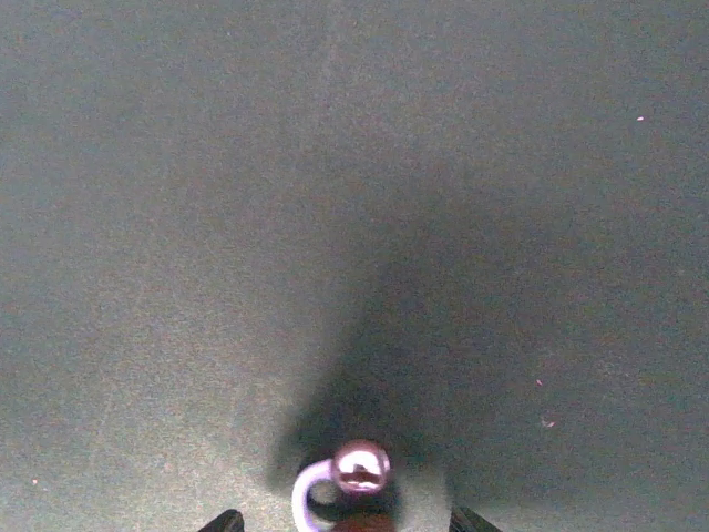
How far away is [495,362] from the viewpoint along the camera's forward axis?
115 mm

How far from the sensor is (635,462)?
0.11 meters

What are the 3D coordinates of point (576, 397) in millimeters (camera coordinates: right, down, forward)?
(52, 31, 113)

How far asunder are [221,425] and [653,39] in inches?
5.47

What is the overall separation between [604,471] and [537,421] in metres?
0.02

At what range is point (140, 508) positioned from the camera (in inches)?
4.93

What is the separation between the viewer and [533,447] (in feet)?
0.38

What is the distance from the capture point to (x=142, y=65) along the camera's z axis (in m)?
0.12

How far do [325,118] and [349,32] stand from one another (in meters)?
0.02

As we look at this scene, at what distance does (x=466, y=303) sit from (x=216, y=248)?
0.211 ft

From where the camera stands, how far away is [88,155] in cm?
12.7

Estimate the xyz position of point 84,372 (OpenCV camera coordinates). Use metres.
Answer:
(-0.074, 0.029, 0.127)

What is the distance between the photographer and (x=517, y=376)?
0.376 ft

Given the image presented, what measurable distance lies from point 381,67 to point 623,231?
6.9cm

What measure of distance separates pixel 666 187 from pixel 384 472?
0.09m

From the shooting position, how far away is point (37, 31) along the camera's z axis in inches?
5.05

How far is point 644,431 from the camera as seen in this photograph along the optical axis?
11.2 cm

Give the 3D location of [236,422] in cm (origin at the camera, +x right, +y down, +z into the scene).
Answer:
(-3.1, 4.0, 12.2)
